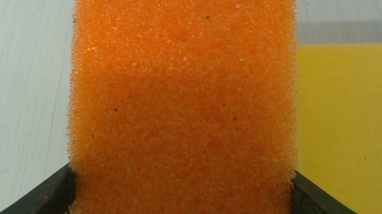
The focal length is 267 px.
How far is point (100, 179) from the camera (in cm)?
7.6
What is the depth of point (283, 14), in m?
0.072
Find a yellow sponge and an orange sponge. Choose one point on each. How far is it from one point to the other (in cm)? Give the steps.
Yellow sponge: at (341, 125), depth ≈ 11.2 cm
Orange sponge: at (181, 92), depth ≈ 7.4 cm
Gap across the image ≈ 7.2 cm
Depth gap = 11.2 - 7.4 = 3.8 cm
Distance = √(gap across the image² + depth gap²) = √(7.2² + 3.8²) = 8.1 cm
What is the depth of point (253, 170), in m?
0.073
